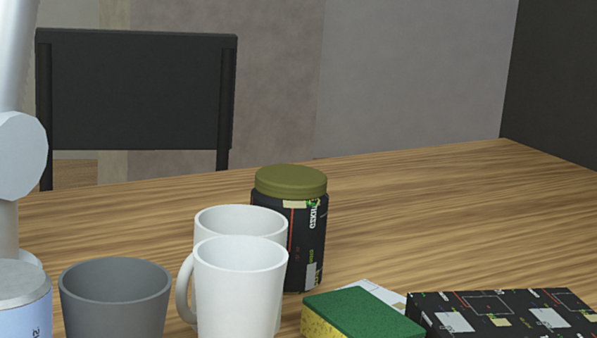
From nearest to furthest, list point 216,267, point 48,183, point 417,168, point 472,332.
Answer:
1. point 216,267
2. point 472,332
3. point 417,168
4. point 48,183

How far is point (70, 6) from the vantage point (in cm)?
357.8

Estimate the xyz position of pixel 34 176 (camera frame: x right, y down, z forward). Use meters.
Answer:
(-0.221, 0.006, 0.754)

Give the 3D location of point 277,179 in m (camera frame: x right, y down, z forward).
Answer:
(-0.020, 0.010, 0.822)

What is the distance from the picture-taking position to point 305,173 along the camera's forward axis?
0.846 m

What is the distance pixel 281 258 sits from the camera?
0.672 m

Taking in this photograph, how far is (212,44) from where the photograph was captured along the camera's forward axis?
1928 millimetres

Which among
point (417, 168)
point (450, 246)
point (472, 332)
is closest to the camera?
point (472, 332)

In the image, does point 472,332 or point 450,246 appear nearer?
point 472,332

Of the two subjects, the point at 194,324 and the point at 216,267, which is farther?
the point at 194,324

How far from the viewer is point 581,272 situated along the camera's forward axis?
37.50 inches

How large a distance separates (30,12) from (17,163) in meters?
0.122

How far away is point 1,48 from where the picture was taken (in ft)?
2.346

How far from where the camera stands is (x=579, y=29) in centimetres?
131.6

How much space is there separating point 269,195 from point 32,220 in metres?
0.307

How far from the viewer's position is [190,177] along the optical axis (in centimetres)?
115.5

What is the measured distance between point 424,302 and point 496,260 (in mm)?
218

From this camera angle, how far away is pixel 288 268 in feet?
2.724

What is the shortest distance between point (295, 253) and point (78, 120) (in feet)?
3.893

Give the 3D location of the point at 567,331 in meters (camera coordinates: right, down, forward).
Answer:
(0.222, 0.134, 0.743)

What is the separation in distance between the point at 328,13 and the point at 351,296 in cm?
318.0

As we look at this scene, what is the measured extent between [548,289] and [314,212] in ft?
0.735

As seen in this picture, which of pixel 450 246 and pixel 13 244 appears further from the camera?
pixel 450 246
